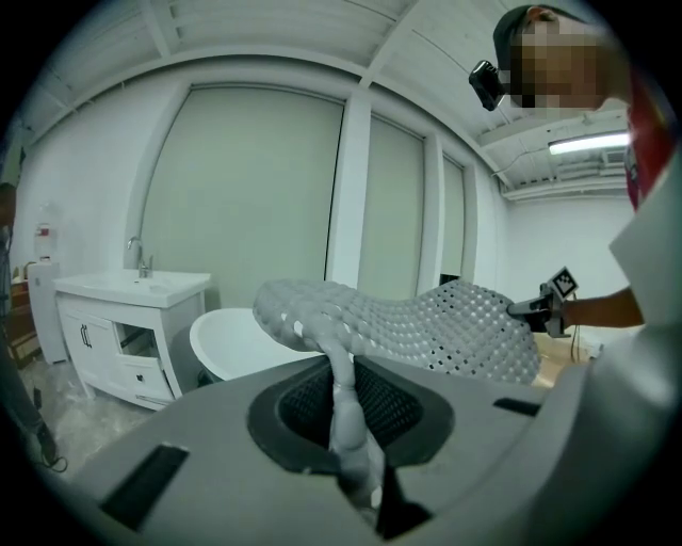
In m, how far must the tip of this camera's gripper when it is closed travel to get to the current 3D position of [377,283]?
1.387

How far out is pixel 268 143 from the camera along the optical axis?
102.2cm

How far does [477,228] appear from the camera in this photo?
1623mm

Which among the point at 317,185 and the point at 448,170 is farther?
the point at 448,170

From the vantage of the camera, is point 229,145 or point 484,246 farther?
point 484,246

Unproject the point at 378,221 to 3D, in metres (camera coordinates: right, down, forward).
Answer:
(0.324, -0.471, 1.397)

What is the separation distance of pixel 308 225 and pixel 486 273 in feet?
7.610

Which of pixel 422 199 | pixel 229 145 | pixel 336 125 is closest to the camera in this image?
pixel 229 145

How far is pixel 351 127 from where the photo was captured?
1092 mm

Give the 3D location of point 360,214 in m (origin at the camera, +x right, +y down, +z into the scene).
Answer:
(0.136, -0.449, 1.188)

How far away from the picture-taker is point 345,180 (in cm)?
112.7

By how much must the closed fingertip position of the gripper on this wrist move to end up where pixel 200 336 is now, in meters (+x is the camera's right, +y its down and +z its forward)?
(-0.562, 0.193, 0.374)

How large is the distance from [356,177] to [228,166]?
39.73 inches

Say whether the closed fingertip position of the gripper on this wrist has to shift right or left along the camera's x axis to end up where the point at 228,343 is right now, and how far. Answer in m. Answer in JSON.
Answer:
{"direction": "left", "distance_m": 0.529}

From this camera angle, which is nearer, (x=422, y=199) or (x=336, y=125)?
(x=336, y=125)

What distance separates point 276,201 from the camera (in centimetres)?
111.0

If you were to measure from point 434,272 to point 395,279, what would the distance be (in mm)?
390

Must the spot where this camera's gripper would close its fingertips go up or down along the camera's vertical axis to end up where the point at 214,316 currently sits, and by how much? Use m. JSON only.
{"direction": "down", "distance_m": 0.162}

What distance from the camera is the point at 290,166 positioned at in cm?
110.7

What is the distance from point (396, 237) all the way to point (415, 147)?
1.105 metres

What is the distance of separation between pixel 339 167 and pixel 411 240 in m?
0.970

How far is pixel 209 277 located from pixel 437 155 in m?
2.368

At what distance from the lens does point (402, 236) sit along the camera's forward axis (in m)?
1.496

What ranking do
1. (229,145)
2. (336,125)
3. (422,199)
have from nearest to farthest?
(229,145), (336,125), (422,199)

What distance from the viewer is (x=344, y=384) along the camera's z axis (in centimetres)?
9.1

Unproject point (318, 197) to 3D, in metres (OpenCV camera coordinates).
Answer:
(-0.198, -0.603, 1.206)

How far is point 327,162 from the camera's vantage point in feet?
3.909
